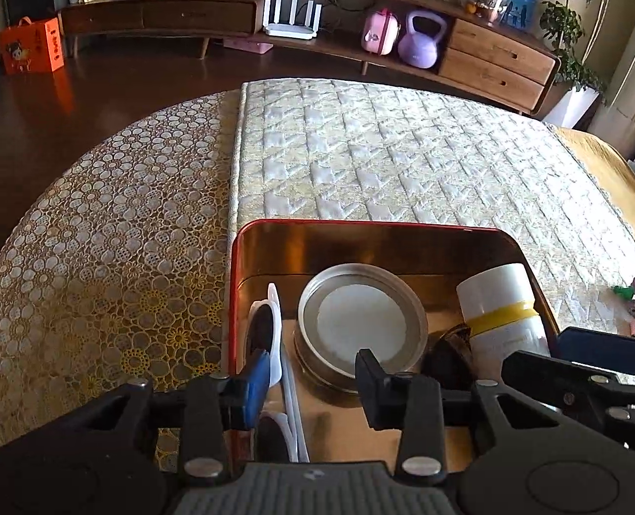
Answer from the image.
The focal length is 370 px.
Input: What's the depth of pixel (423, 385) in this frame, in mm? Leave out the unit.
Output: 92
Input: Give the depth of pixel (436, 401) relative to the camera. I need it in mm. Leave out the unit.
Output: 82
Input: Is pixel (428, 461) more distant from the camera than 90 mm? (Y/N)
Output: N
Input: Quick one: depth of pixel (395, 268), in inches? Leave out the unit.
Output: 9.8
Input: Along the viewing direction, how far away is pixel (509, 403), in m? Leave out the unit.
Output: 0.080
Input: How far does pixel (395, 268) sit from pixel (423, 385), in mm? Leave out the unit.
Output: 160
